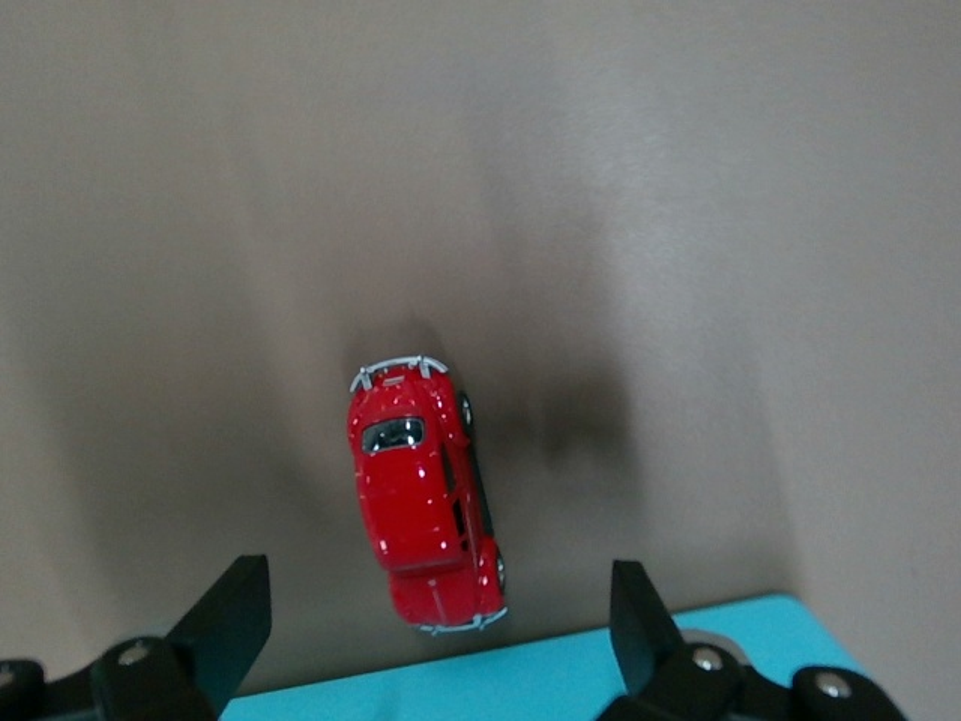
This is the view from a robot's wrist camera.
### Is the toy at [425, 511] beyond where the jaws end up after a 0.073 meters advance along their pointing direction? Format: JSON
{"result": false}

